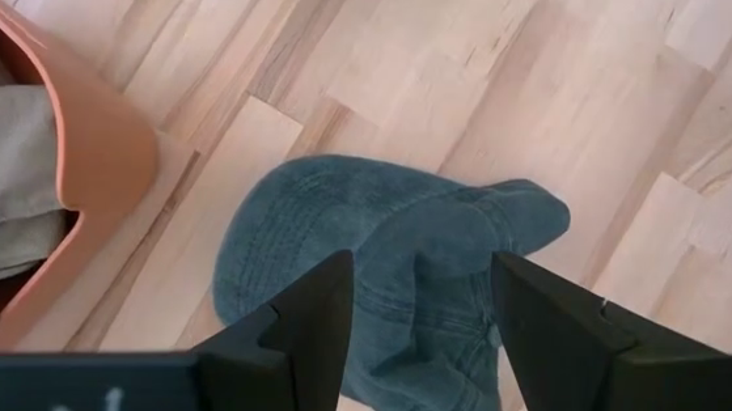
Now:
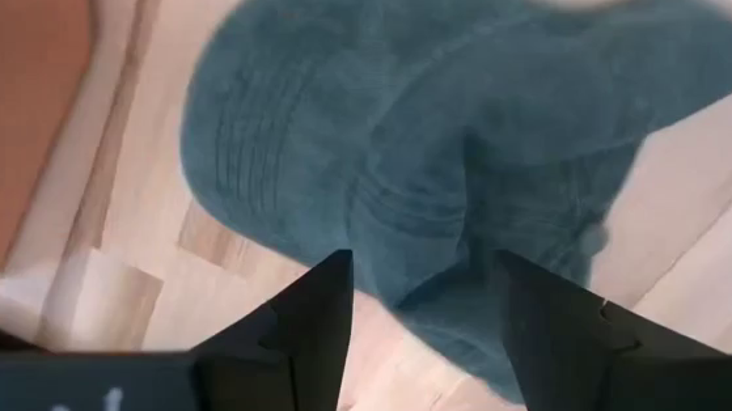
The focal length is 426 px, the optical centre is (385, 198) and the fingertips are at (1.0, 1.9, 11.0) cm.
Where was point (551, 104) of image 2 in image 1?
[464, 240]
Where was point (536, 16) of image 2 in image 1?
[450, 191]
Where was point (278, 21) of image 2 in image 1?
[295, 184]
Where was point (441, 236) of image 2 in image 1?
[401, 322]
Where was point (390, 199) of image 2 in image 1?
[370, 294]
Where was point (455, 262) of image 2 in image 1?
[408, 344]
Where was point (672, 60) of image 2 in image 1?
[525, 217]
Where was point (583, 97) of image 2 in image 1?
[480, 237]
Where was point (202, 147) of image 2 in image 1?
[234, 262]
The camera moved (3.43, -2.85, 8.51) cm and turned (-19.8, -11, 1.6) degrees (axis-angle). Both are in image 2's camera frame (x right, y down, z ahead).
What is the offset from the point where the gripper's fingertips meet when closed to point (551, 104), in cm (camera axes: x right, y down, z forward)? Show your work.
In image 1: (464, 240)
Lens distortion: small, but the shift is too small to rely on once the turn is undone
Estimated depth ≈ 13.9 cm
Right of the camera = (x - centre x) · depth / focal length = (551 - 385) · 13.9 / 426 = 5.4 cm
Down from the camera = (y - centre y) · depth / focal length = (104 - 198) · 13.9 / 426 = -3.1 cm
Offset = (right, down, depth) - fingertips = (5.4, -3.1, 13.9) - (1.0, 1.9, 11.0) = (4.4, -5.0, 2.9) cm
Between the fingers? no
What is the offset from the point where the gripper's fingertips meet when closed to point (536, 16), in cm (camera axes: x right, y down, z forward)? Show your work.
In image 1: (450, 191)
Lens distortion: small, but the shift is too small to rely on once the turn is undone
Estimated depth ≈ 15.3 cm
Right of the camera = (x - centre x) · depth / focal length = (536 - 385) · 15.3 / 426 = 5.4 cm
Down from the camera = (y - centre y) · depth / focal length = (16 - 198) · 15.3 / 426 = -6.5 cm
Offset = (right, down, depth) - fingertips = (5.4, -6.5, 15.3) - (1.0, 1.9, 11.0) = (4.4, -8.4, 4.3) cm
Between the fingers? no
